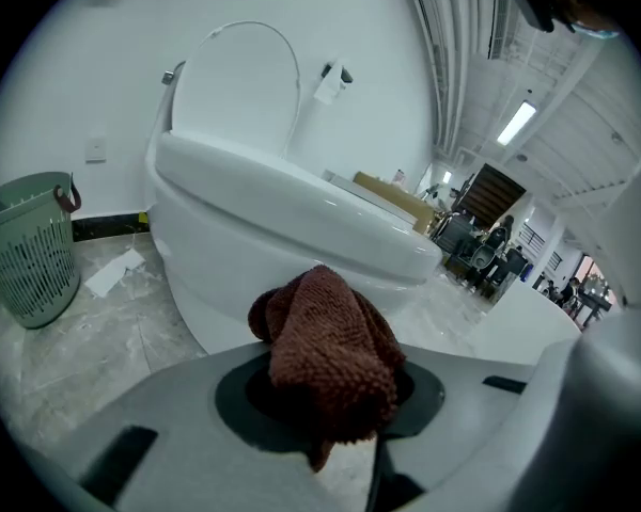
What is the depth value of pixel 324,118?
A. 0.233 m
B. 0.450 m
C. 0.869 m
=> C
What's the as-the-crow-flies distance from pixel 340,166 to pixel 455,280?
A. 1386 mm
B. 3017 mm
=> B
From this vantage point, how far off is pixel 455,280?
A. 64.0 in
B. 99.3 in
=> B
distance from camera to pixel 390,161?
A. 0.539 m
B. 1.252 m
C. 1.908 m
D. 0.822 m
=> C
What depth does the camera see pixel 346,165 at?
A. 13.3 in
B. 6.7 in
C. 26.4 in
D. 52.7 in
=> D
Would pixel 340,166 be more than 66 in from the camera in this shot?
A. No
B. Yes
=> A
